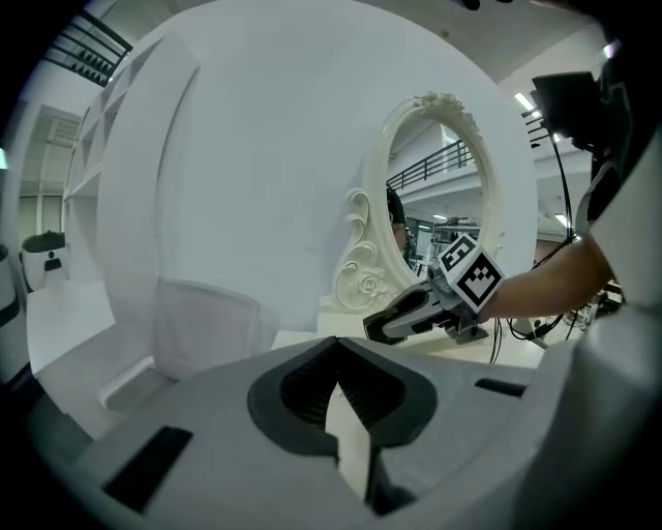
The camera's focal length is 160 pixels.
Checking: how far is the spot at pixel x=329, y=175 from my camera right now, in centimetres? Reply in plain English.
The depth of the spot at pixel x=329, y=175 is 41.8 centimetres.
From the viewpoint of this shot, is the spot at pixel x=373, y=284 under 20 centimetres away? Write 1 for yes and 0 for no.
0
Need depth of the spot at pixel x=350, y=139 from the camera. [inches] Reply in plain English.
The z-distance from the camera to the spot at pixel x=350, y=139 is 15.5 inches.
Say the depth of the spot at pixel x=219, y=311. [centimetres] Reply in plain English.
The spot at pixel x=219, y=311 lies at roughly 39.9 centimetres from the camera.
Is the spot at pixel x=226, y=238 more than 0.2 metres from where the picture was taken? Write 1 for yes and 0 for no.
1
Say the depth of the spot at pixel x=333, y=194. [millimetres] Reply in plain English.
The depth of the spot at pixel x=333, y=194 is 430 millimetres.
